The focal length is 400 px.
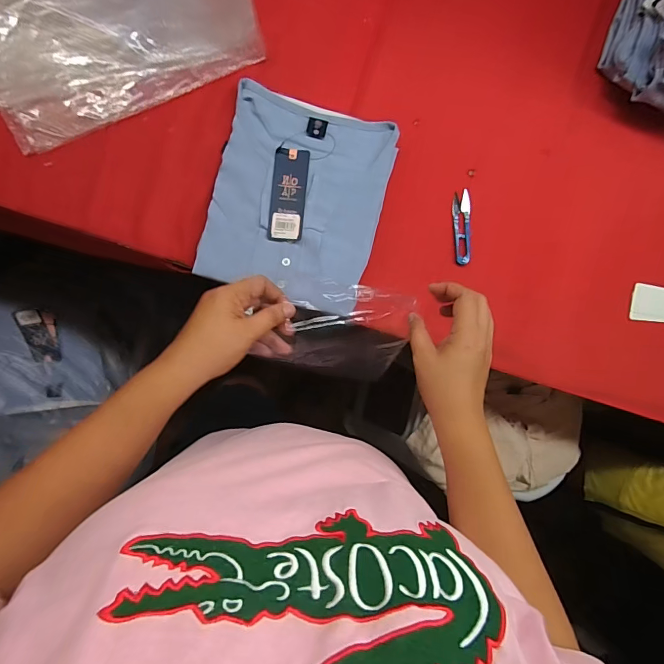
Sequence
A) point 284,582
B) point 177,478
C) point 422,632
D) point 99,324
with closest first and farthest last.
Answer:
point 422,632 < point 284,582 < point 177,478 < point 99,324

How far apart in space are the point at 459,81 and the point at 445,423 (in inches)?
18.82

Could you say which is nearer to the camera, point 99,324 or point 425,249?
point 425,249

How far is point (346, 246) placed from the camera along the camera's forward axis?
1.715 ft

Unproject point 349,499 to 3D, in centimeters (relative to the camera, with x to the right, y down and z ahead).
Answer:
(1.3, 12.0, 28.1)

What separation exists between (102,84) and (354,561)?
24.34 inches

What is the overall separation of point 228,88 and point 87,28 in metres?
0.184

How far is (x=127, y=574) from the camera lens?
7.62 inches

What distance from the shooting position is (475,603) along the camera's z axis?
216 mm

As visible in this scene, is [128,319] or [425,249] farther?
[128,319]

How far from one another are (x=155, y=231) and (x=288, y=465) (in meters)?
0.380

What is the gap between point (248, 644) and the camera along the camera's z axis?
6.97 inches

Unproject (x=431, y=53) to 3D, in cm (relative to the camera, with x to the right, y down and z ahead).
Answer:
(14.1, -39.0, 56.3)

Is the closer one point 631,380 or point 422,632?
point 422,632

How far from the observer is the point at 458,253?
570 millimetres

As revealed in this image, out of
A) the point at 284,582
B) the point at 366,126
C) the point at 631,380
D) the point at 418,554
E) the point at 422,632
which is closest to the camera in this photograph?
the point at 422,632

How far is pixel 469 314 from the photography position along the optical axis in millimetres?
406

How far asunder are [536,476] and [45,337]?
40.45 inches

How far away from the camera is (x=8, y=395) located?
0.724 metres

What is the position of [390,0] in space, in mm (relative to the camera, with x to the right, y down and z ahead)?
(81, -458, 559)

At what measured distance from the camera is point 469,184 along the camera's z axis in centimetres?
56.6

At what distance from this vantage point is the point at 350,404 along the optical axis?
1.288 metres

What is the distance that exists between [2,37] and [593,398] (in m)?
0.949
